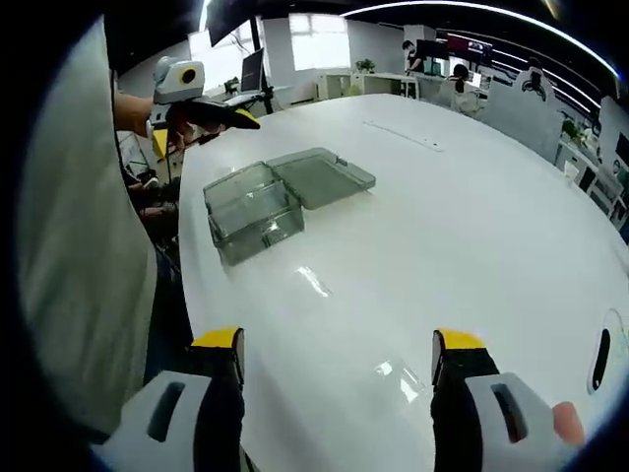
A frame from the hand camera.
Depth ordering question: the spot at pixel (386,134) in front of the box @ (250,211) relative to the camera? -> no
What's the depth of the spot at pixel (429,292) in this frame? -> 18.9 cm, roughly.
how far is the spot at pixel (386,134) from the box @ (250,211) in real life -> My estimate is 42.9 cm.
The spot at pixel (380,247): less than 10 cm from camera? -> no
